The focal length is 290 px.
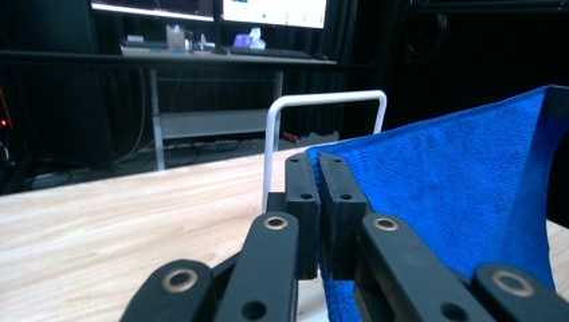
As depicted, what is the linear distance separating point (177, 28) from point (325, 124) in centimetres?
171.0

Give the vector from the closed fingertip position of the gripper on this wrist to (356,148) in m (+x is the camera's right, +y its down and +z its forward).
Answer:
(0.027, -0.014, 0.035)

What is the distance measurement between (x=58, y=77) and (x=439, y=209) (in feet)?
5.66

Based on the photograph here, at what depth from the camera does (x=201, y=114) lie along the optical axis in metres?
1.72

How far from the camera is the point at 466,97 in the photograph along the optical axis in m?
1.29

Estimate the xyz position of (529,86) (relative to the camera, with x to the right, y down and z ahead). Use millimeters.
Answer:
(910, -279, 1075)

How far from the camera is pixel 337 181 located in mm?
87

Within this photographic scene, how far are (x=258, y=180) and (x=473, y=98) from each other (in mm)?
1183

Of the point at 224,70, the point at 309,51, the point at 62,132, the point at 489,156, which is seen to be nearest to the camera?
the point at 489,156

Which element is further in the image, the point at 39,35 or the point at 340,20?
the point at 340,20

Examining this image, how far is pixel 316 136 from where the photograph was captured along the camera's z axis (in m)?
2.71

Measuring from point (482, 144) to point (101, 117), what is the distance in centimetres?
154.5

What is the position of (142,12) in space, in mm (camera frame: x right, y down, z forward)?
(-665, -697, 1355)

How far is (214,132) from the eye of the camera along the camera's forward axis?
5.935ft

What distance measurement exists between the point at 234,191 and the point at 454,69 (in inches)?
50.34

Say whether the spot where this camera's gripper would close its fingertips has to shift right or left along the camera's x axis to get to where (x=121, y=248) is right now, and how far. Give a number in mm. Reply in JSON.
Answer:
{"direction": "left", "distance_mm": 200}

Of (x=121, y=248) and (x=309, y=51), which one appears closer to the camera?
(x=121, y=248)

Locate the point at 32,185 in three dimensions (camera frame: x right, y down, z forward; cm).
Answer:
(-133.0, 12.9, 152.5)

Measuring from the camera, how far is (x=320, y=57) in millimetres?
1579

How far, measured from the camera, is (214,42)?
1.63 meters

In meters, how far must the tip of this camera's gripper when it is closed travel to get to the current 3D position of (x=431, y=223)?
0.11

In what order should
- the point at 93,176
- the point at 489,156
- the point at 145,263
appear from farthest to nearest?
the point at 93,176, the point at 145,263, the point at 489,156

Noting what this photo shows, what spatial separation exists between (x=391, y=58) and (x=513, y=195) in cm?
144.7

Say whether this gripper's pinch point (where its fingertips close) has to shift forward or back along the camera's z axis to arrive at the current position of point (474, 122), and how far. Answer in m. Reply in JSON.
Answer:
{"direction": "forward", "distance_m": 0.080}

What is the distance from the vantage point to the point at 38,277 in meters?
0.29

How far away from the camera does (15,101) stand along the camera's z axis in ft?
4.92

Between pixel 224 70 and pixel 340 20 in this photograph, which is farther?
pixel 340 20
